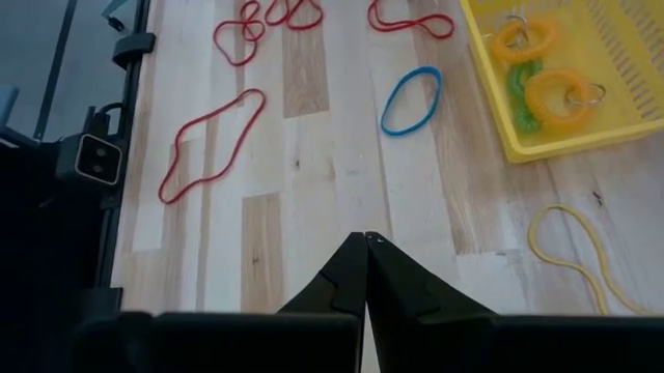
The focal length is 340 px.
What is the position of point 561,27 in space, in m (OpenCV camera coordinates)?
(0.192, -0.135, 0.277)

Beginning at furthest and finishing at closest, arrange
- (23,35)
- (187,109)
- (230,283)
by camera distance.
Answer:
(23,35) > (187,109) > (230,283)

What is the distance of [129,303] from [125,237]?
6.6 cm

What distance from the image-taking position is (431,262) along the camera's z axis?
0.832ft

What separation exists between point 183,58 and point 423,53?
27.7 centimetres

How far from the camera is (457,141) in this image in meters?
0.28

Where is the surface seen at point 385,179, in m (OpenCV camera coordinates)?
(0.045, -0.008, 0.283)

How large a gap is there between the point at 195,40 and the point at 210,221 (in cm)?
22.8

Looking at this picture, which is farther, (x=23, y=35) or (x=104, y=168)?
(x=23, y=35)

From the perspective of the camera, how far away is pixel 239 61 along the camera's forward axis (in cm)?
36.9

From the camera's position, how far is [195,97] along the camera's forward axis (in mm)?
370

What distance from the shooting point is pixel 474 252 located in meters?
0.25

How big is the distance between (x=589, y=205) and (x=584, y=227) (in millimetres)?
17

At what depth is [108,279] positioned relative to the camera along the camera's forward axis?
328 millimetres

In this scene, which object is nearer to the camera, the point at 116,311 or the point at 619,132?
the point at 619,132

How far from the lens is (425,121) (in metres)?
0.29

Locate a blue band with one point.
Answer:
(409, 101)

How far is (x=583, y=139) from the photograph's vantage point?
198mm
